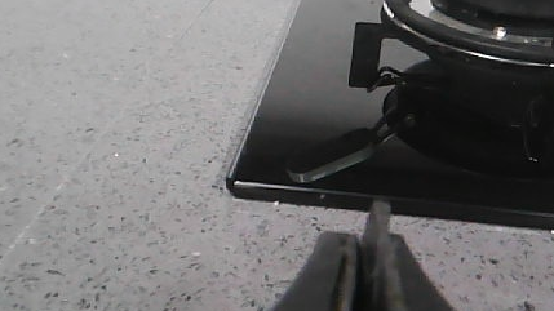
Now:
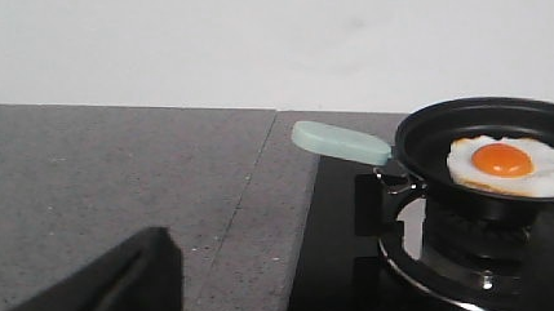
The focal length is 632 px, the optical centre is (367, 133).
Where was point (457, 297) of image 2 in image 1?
[469, 47]
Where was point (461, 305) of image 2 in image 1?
[474, 54]
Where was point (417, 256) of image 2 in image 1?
[426, 14]
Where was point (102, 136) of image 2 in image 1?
out of view
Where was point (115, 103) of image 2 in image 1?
out of view
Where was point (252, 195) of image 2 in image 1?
out of view
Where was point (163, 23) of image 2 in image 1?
out of view
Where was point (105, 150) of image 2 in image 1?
out of view
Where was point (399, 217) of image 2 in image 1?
out of view
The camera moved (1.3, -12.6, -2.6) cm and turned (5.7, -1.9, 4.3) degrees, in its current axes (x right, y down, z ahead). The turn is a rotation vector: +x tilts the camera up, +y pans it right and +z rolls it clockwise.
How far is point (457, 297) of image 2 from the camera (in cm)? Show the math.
Match in image 1: (469, 47)
Lens distortion: small
With the camera's turn undone = (469, 47) rotated by (-5.7, 1.9, -4.3) degrees = (485, 102)
Parallax in y = 102 - 297 = -195 px
Pixels from centre = 102 - 133 = -31 px
Depth = (focal length * move down - pixels from centre * move ahead) / parallax = (632 * (-12.6) - (-31) * (-2.6)) / (-195) = (-7963.2 - 80.6) / (-195) = -8043.8 / (-195) = 41.3 cm
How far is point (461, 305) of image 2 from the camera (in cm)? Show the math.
Match in image 1: (474, 54)
Lens distortion: small
With the camera's turn undone = (474, 54) rotated by (-5.7, 1.9, -4.3) degrees = (491, 108)
Parallax in y = 108 - 305 = -197 px
Pixels from centre = 108 - 133 = -25 px
Depth = (focal length * move down - pixels from centre * move ahead) / parallax = (632 * (-12.6) - (-25) * (-2.6)) / (-197) = (-7963.2 - 65) / (-197) = -8028.2 / (-197) = 40.8 cm
